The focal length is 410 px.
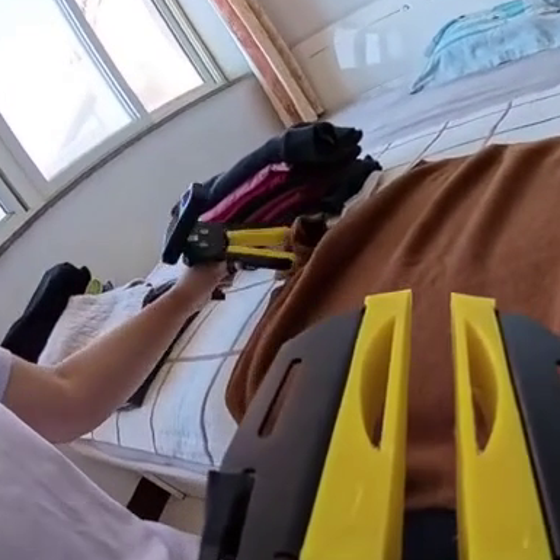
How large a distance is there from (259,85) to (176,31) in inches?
27.33

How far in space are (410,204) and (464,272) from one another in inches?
11.61

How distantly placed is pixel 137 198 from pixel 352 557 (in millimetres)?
1895

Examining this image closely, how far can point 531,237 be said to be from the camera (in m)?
0.411

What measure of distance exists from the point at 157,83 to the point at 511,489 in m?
2.673

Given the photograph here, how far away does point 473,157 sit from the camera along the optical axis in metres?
0.657

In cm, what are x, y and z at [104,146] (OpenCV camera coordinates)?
(-89.2, -65.3, 196.3)

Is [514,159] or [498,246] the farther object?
[514,159]

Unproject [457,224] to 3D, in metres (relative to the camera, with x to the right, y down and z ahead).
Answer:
(0.243, -0.084, 0.535)

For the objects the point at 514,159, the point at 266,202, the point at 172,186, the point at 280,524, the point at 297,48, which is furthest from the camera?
the point at 297,48

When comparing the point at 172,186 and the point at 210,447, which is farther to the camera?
the point at 172,186

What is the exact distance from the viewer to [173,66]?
2.427 m

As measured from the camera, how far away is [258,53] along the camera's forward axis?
2301 millimetres

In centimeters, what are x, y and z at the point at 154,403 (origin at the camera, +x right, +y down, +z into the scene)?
(-25.5, 22.6, 78.5)

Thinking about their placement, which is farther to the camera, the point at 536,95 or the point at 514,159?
the point at 536,95

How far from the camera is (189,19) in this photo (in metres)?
2.461

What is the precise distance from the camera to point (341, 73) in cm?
245.7

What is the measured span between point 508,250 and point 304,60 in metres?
2.533

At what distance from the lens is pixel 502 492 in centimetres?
5.5

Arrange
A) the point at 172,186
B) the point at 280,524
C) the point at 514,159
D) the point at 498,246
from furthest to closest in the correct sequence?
the point at 172,186, the point at 514,159, the point at 498,246, the point at 280,524

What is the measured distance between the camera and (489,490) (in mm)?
56

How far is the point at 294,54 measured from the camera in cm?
253.5

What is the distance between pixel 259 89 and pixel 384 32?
2.644 ft
